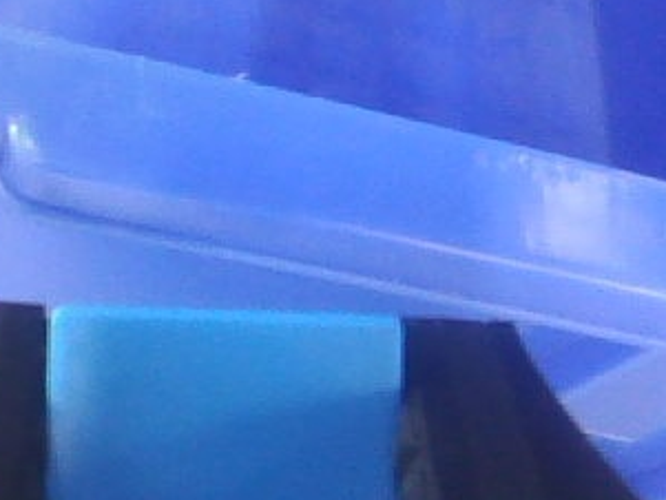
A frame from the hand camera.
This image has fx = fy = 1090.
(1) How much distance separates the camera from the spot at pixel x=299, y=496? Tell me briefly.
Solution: That's 10.3cm.
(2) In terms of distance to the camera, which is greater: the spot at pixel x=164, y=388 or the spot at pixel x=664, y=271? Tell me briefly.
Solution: Farther: the spot at pixel x=664, y=271
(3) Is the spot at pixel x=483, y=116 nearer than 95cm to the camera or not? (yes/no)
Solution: yes
